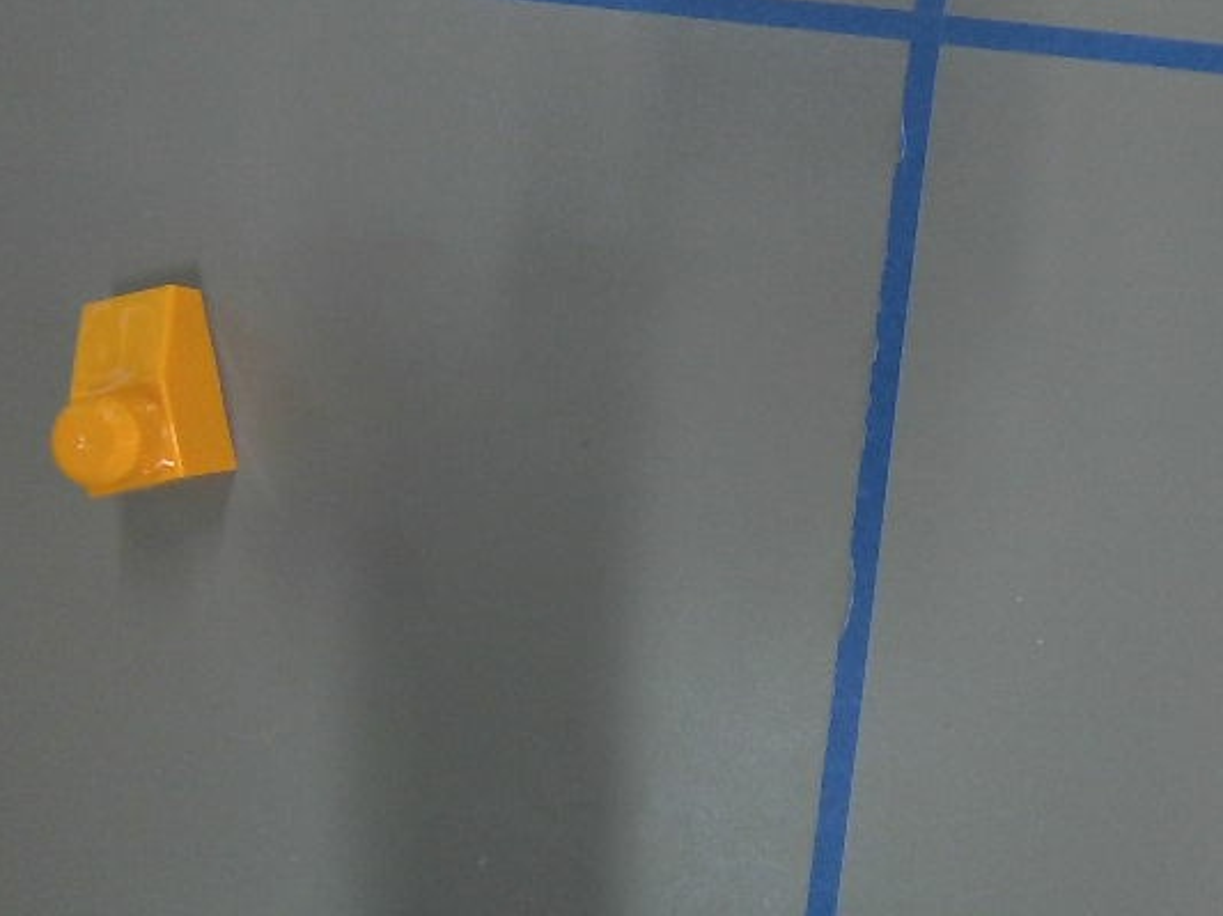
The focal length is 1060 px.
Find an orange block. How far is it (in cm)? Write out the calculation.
Location: (141, 423)
Endpoints: (67, 404), (216, 375)
Size in the image = √((216 - 67)² + (404 - 375)²) = 152 px
Physical size ≈ 4.8 cm
Distance from the camera = focal length × physical size / size in the image = 1060 × 4.8 / 152 = 33.5 cm
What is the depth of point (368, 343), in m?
0.361
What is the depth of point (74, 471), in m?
0.307
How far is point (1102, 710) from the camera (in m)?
0.352
